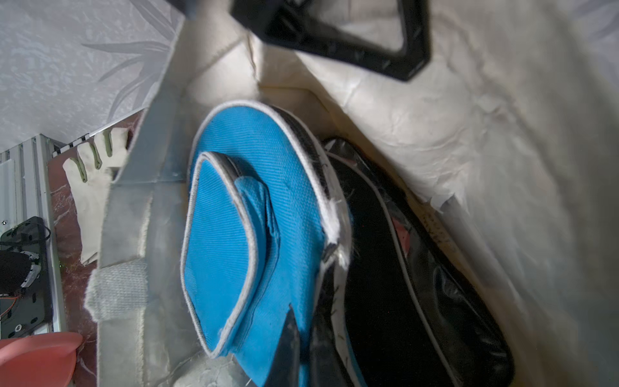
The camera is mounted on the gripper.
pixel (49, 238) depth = 0.411 meters
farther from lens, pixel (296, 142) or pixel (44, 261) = pixel (44, 261)
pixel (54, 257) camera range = 0.396 meters
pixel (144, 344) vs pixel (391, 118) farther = pixel (144, 344)
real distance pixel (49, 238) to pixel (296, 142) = 0.579 meters
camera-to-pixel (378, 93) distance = 0.113 meters
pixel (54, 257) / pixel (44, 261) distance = 0.013 meters
